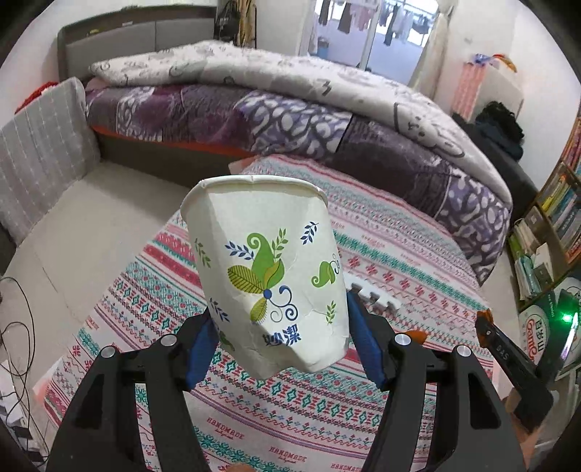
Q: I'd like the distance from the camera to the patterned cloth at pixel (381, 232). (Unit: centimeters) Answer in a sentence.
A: The z-distance from the camera to the patterned cloth at pixel (381, 232) is 35.0cm.
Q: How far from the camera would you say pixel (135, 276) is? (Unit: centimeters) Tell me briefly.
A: Looking through the camera, pixel (135, 276) is about 24.8cm away.
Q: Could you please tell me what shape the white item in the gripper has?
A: It looks like a cup or tub, with a rounded upper edge and sides that narrow towards the bottom.
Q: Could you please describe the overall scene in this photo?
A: A black gripper is holding a white item printed with green and blue plant designs above a patterned rug in a bedroom. Behind it is a bed with dark floral bedding and a rolled white patterned cover along it. Shelves of books stand on the right, and clothes hang outside the window at the top.
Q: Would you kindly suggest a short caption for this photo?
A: Gripper holding a leaf-patterned item in a bedroom
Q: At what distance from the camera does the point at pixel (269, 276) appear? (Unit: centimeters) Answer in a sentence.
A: The z-distance from the camera to the point at pixel (269, 276) is 8.7cm.
